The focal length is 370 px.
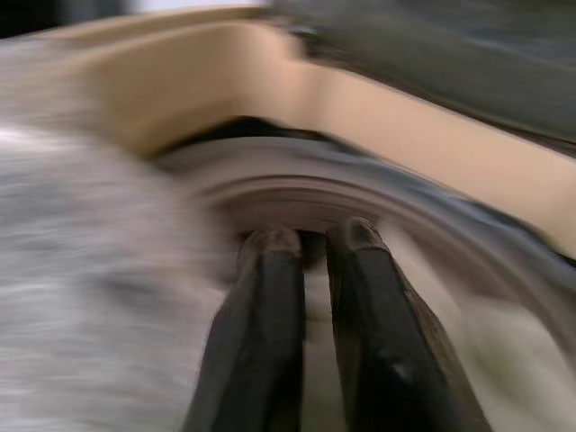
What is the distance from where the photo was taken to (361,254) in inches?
2.87

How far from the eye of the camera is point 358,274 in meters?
0.068

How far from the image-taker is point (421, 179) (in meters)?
0.433

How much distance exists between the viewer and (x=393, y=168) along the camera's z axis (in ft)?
1.416

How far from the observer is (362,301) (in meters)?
0.064

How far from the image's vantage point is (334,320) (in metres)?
0.074

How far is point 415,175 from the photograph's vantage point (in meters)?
0.431

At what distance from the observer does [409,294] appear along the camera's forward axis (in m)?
0.065

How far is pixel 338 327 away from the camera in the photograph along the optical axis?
0.229 ft
